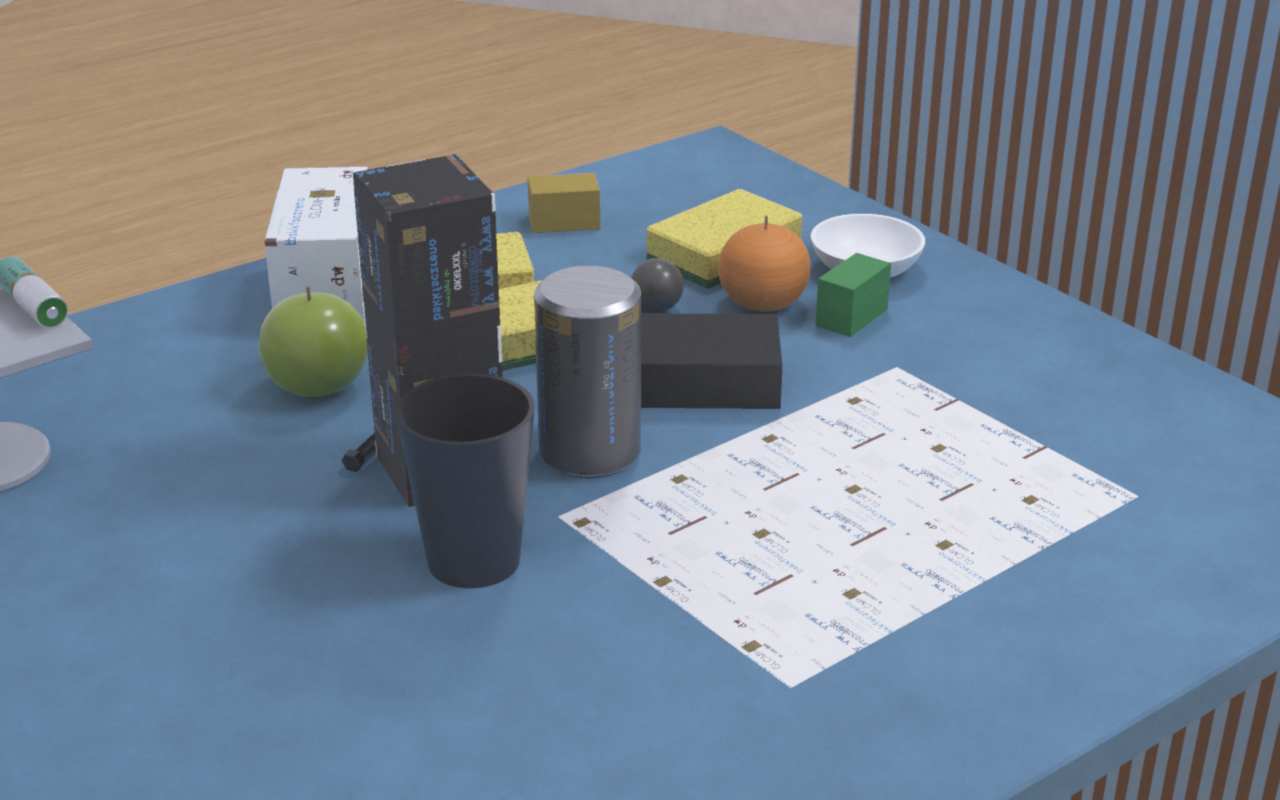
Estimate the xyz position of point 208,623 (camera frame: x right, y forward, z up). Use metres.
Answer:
(-0.244, 1.038, -0.127)

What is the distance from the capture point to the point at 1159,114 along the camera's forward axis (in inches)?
58.54

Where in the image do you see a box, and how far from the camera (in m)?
(315, 236), 1.292 m

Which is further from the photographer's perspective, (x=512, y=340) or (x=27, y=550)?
(x=512, y=340)

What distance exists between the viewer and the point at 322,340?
121.4 cm

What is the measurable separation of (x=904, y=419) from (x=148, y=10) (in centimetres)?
360.6

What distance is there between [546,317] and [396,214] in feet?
0.408

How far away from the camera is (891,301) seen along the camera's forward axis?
4.517 feet

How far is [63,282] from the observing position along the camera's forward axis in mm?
3187

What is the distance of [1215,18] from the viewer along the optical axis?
1.414 m

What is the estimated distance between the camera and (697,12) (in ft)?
14.113

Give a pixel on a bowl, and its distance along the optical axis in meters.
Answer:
[868,240], 1.445 meters

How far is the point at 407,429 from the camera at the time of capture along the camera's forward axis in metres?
1.016

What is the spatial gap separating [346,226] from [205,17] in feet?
10.778

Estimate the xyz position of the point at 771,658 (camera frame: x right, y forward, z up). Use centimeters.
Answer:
(7.2, 101.1, -14.3)

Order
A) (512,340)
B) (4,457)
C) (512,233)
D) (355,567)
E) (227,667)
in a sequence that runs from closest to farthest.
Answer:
(227,667) → (355,567) → (4,457) → (512,340) → (512,233)

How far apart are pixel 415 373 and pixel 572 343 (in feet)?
0.318

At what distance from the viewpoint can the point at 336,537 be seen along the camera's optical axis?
1.111 metres

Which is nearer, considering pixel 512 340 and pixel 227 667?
pixel 227 667
